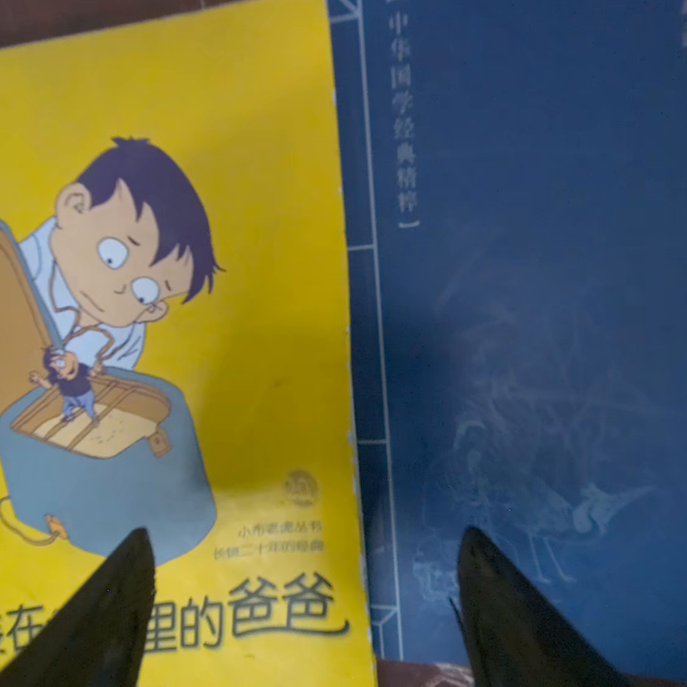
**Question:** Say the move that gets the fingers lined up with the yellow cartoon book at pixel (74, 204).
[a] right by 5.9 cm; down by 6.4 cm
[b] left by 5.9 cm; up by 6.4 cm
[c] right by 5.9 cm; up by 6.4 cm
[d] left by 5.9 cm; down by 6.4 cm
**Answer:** [b]

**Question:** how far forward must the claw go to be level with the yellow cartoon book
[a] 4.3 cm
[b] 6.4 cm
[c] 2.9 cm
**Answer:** [a]

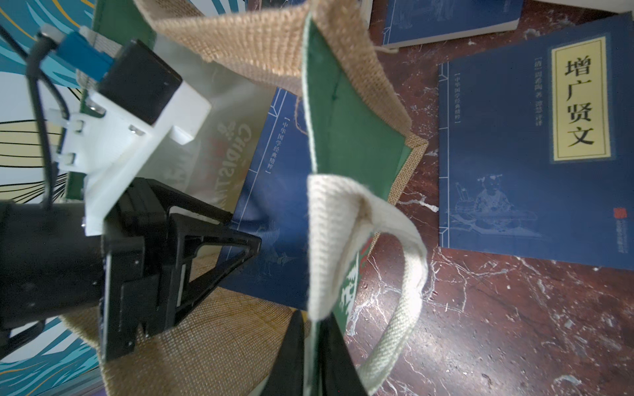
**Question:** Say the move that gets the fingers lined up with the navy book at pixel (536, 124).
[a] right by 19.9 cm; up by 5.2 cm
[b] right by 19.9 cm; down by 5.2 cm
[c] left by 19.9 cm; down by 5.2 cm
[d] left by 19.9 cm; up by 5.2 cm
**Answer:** [a]

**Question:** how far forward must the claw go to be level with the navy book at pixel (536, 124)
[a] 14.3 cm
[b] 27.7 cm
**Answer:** [a]

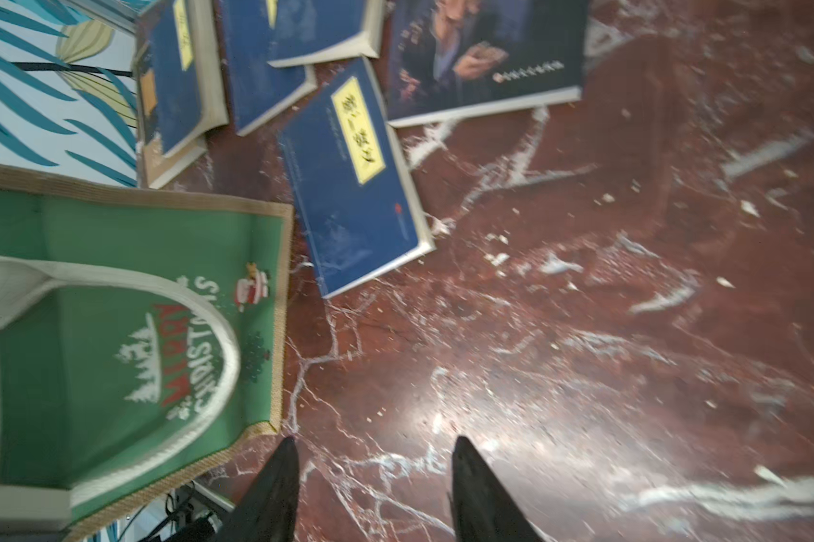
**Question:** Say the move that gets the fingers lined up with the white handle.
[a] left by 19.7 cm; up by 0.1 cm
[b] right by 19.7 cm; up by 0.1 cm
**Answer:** [a]

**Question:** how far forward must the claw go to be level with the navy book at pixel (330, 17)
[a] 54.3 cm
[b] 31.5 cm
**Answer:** [b]

